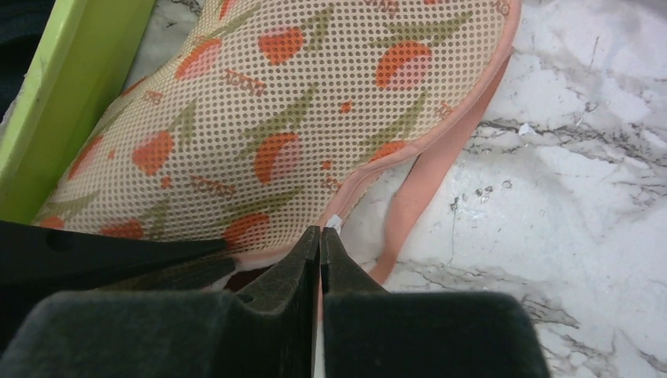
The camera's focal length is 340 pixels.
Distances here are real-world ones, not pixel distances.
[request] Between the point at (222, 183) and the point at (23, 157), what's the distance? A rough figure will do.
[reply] 98 mm
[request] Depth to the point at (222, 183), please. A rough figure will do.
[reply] 164 mm
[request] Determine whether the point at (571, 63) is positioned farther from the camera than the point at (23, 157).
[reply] Yes
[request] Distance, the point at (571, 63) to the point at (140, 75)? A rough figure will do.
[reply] 289 mm
